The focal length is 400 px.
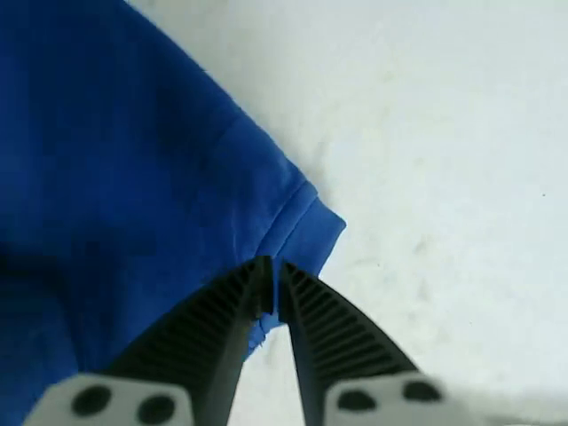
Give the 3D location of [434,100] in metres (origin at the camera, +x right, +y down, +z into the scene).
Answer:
(0.065, -0.052, 0.187)

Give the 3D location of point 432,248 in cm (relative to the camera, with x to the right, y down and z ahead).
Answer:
(6.8, 1.7, 19.5)

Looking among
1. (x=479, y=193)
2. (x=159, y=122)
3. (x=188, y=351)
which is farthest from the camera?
(x=479, y=193)

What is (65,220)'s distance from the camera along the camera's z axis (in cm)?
17.1

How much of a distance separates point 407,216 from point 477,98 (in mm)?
64

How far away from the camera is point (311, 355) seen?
0.296 ft

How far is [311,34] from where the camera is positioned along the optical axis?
177 millimetres

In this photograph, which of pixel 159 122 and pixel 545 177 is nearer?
pixel 159 122

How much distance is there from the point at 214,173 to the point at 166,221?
0.030 metres

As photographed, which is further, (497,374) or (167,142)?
(497,374)

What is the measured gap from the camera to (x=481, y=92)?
188mm

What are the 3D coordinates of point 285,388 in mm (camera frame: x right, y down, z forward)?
(-4, 86, 197)

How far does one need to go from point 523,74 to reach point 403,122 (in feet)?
0.203

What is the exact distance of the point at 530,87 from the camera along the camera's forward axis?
19.0 cm

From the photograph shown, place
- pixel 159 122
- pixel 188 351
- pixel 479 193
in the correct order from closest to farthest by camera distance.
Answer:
1. pixel 188 351
2. pixel 159 122
3. pixel 479 193

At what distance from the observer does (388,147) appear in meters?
0.187

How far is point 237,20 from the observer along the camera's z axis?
6.84 inches

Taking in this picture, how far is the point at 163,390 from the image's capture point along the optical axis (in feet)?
0.242

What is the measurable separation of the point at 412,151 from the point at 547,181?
0.231ft

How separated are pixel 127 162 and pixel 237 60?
65 mm

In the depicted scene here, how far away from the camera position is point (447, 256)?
0.196 metres

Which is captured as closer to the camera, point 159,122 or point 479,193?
point 159,122

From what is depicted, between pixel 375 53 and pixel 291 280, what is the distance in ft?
0.382
